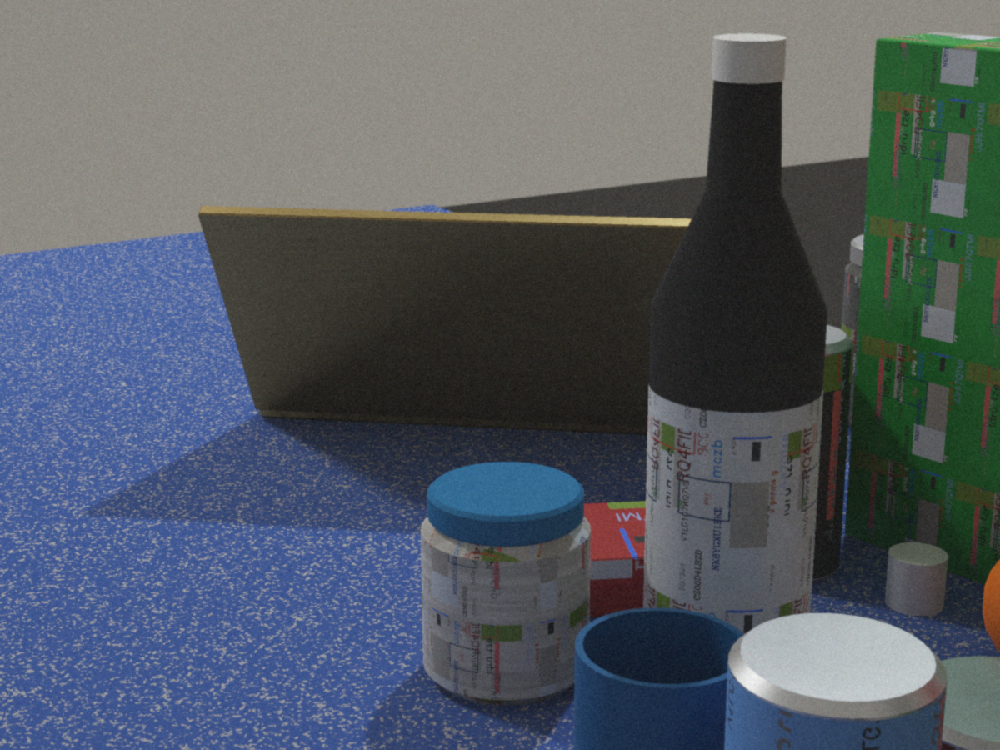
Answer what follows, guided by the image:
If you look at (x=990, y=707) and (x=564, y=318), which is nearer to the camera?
(x=990, y=707)

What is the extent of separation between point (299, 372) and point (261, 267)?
0.099 metres

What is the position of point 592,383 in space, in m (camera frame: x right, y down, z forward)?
(0.061, 0.006, 1.084)

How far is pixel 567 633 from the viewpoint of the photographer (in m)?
0.755

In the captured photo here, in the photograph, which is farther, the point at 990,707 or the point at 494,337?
the point at 494,337

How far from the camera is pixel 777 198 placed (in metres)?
0.693

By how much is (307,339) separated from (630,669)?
0.470 metres

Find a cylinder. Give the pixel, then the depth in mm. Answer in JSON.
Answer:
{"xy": [916, 578], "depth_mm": 842}

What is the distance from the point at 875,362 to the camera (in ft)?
2.980

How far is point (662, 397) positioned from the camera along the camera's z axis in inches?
28.00

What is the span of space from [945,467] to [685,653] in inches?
10.90

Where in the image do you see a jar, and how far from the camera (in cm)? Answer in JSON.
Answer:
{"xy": [504, 582], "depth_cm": 73.5}

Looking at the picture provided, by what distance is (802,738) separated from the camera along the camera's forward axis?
54.1 centimetres

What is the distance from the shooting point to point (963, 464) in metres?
0.878

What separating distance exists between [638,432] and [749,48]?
18.74 inches

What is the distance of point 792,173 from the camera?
6.189 metres

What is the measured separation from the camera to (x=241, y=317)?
42.43 inches

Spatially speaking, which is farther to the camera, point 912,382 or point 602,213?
point 602,213

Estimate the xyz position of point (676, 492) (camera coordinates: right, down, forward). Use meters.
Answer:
(0.076, 0.051, 0.715)
